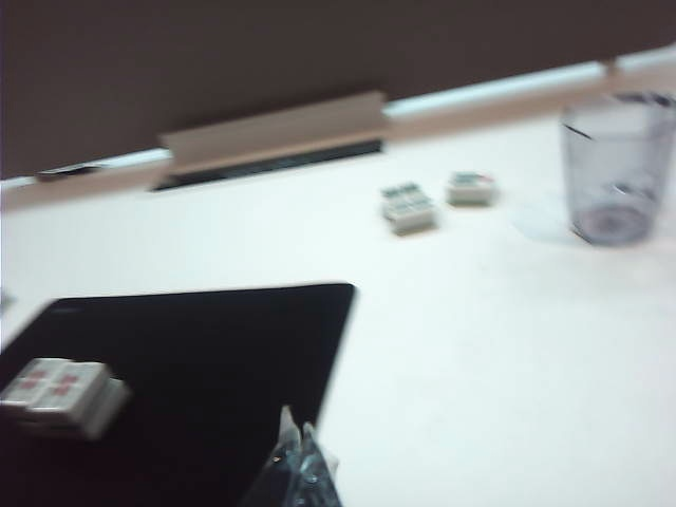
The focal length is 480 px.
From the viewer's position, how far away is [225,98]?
767mm

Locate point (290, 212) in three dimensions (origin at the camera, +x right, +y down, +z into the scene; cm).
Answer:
(-6.4, -4.7, 58.1)

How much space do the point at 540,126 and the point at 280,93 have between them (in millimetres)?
384

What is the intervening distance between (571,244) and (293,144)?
476mm

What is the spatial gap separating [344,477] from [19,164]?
3.006ft

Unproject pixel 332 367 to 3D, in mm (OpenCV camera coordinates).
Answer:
(-9, 86, 358)

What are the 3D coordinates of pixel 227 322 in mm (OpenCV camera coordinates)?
(-105, 64, 432)

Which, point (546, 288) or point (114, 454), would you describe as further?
point (546, 288)

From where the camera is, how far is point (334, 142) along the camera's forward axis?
0.730 m

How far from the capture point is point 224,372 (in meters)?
0.380

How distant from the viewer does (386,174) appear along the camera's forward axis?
60.2 centimetres

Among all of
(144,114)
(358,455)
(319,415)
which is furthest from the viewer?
(144,114)

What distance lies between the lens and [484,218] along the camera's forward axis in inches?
18.59

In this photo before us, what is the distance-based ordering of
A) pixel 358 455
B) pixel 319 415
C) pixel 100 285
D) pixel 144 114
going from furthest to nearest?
1. pixel 144 114
2. pixel 100 285
3. pixel 319 415
4. pixel 358 455

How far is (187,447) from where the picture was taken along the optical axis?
0.330 metres

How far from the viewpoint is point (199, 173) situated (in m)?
0.761

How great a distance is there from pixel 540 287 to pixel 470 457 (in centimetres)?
15.6

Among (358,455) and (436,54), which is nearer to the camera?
(358,455)

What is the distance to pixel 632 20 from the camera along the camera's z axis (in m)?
0.631

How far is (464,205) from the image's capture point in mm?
499

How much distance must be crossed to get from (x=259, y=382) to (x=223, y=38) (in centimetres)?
54.5

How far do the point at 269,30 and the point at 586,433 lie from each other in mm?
639

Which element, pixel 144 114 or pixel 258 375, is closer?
pixel 258 375
